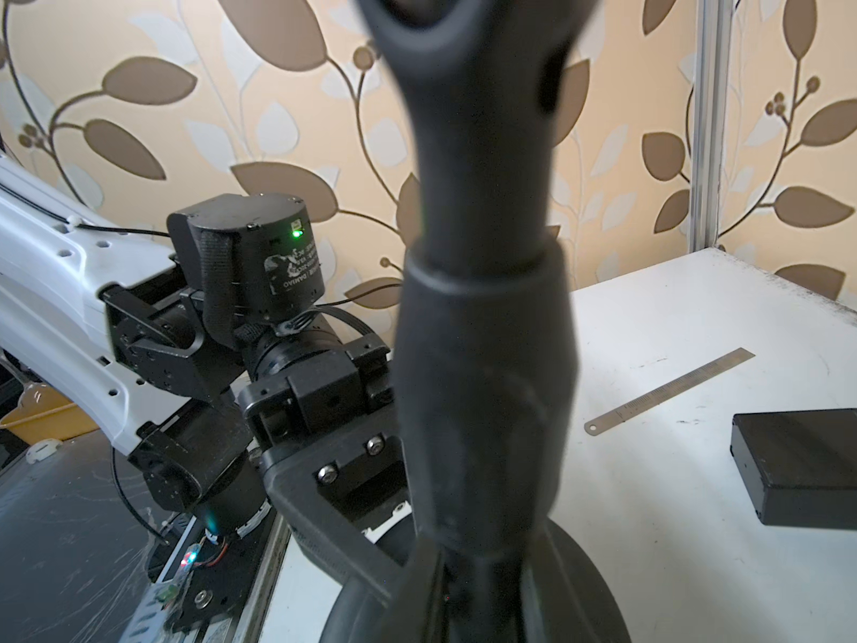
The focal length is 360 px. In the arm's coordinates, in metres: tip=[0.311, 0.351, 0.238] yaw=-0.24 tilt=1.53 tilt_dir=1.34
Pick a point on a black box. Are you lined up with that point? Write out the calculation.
Black box: pixel (839, 469)
Spot straight below the gripper: below the picture
Error right in the picture ≈ 0.223 m
Error up in the picture ≈ 0.118 m
Picture right, in the arm's axes = (cos(yaw), sin(yaw)) = (cos(-0.24), sin(-0.24)) = (0.971, -0.238)
Picture up, in the arm's axes = (-sin(yaw), cos(yaw)) = (0.238, 0.971)
Move = error right × picture right + error up × picture up = 0.223 × (0.971, -0.238) + 0.118 × (0.238, 0.971) = (0.245, 0.062) m
Target = tip + move = (0.311, 0.351) + (0.245, 0.062) = (0.556, 0.413) m
Distance to move = √(0.245² + 0.062²) = 0.253 m
Lined up (within 0.02 m)? 0.253 ≥ 0.02, so no
